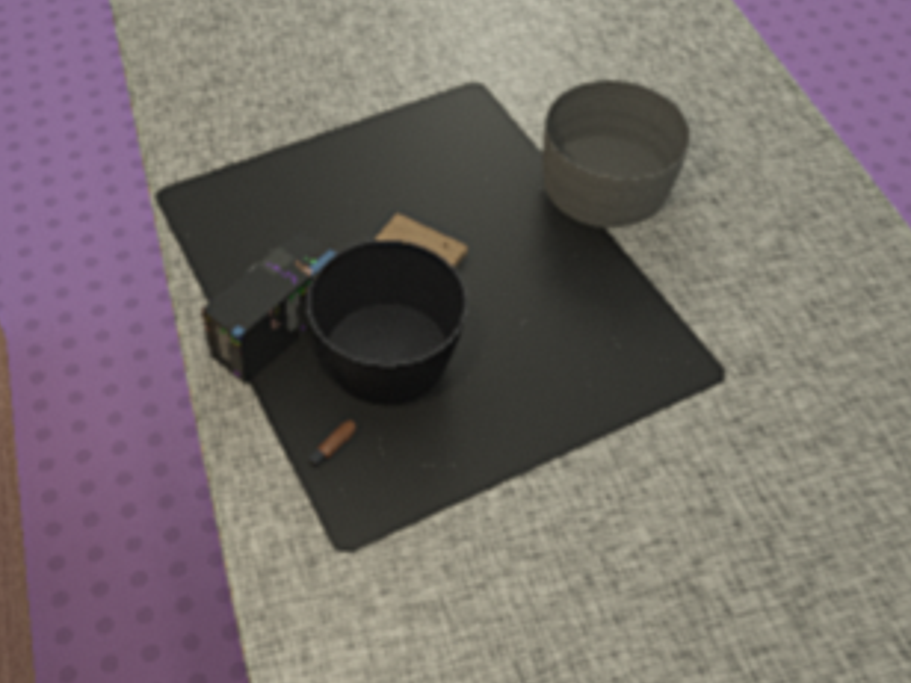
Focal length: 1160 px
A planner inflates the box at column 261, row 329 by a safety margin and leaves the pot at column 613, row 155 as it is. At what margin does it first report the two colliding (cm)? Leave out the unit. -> 23.2
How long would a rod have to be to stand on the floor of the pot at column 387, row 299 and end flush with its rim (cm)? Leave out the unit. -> 7.2
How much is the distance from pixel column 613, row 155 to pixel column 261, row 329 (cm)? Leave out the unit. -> 41.9
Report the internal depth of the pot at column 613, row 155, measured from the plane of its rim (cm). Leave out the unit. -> 6.9
